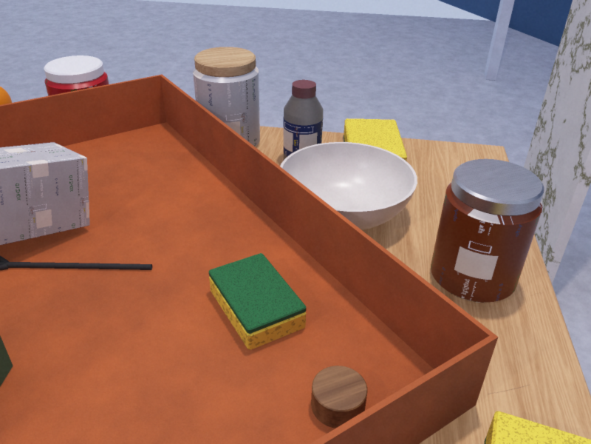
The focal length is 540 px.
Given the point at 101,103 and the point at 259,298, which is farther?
the point at 101,103

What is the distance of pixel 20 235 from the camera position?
52.8 centimetres

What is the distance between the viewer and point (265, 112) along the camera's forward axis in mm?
2873

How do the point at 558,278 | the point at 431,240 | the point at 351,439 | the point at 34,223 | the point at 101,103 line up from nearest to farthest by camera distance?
the point at 351,439 < the point at 34,223 < the point at 431,240 < the point at 101,103 < the point at 558,278

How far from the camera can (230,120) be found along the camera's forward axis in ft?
2.31

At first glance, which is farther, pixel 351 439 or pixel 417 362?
pixel 417 362

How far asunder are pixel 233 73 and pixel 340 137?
19.4cm

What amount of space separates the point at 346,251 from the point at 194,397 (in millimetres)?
183

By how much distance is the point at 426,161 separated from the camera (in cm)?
73.4

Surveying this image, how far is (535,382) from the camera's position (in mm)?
433

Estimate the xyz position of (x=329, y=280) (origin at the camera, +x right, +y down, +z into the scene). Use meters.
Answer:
(0.033, 0.057, 0.526)

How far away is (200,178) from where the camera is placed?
68.1 cm

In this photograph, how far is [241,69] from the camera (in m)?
0.68

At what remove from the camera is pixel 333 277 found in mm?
530

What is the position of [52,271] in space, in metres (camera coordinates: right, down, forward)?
(-0.238, 0.049, 0.530)

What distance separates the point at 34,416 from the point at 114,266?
0.548 feet

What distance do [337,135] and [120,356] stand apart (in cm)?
47.0

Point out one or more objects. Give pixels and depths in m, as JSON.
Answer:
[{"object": "bottle", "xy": [302, 118], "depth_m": 0.667}, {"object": "sponge", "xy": [257, 300], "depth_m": 0.464}, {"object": "jar", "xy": [486, 229], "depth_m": 0.457}, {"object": "bowl", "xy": [355, 180], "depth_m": 0.664}]
